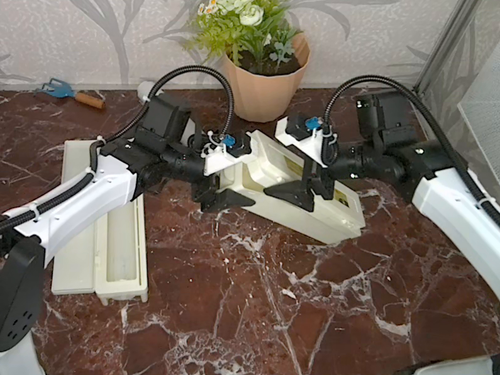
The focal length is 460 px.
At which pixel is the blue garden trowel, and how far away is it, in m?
(53, 87), 1.244 m
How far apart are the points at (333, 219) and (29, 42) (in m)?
0.823
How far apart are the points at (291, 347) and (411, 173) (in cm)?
43.6
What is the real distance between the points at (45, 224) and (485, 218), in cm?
47.3
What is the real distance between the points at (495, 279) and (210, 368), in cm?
49.9
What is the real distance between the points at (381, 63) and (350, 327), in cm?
68.6
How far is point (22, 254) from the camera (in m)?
0.458
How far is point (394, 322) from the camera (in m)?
0.852
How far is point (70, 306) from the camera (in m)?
0.871
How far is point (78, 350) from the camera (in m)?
0.823
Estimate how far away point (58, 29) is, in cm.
113.4
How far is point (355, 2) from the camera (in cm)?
108.1
